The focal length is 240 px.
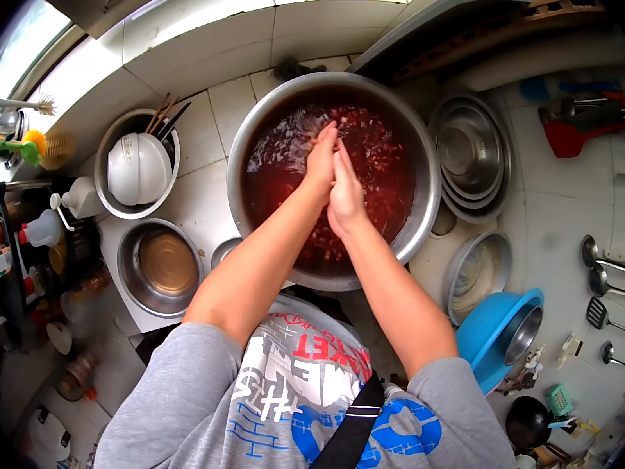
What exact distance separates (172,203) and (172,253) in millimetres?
114

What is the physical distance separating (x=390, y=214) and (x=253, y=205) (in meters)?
0.296

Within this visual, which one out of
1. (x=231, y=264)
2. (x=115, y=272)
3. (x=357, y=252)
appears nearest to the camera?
(x=231, y=264)

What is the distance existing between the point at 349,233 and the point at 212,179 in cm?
32.4

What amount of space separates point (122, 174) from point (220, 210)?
23.9cm

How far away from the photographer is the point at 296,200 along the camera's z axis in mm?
354

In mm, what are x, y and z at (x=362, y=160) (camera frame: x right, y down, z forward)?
(102, -154, 477)

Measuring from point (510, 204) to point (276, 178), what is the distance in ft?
2.268

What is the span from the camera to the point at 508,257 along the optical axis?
57.8cm

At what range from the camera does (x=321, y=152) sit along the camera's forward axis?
0.367m

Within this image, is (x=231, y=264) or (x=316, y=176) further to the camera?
(x=316, y=176)

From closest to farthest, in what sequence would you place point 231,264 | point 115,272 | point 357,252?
point 231,264
point 357,252
point 115,272

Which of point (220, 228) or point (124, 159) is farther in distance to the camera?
point (220, 228)

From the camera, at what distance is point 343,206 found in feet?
1.141

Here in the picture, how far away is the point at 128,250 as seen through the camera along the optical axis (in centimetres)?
43.0

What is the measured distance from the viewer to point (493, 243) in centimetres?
59.2

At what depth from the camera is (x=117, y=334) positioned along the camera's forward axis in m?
0.470

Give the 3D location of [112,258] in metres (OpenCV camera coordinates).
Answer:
(-0.521, 0.059, 0.462)

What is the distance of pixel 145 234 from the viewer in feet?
1.516

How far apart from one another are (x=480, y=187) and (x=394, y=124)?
0.288 m

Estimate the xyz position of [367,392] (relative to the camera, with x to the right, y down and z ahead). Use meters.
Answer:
(0.079, 0.229, 0.289)

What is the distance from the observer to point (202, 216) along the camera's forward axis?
49.8 centimetres

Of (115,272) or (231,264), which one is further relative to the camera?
(115,272)
